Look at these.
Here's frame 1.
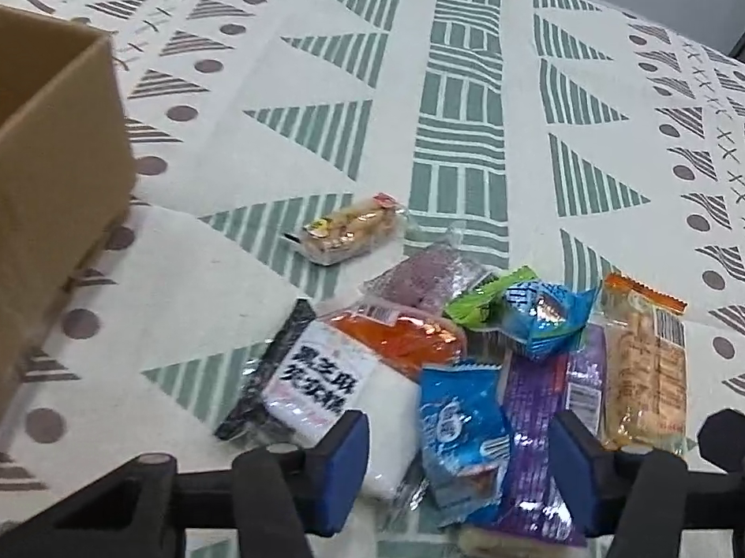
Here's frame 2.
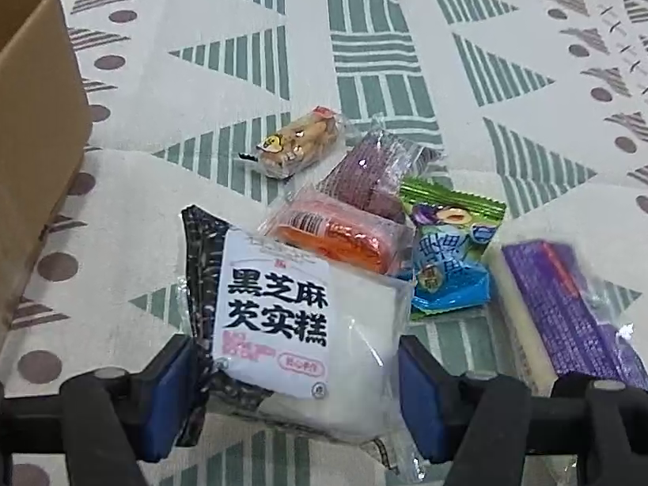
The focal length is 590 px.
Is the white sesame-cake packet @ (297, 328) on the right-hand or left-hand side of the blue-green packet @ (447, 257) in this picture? left
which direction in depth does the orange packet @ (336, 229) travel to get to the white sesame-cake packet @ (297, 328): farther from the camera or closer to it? closer
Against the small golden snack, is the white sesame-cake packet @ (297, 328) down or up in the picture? down
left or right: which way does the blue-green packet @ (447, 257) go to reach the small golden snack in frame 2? left
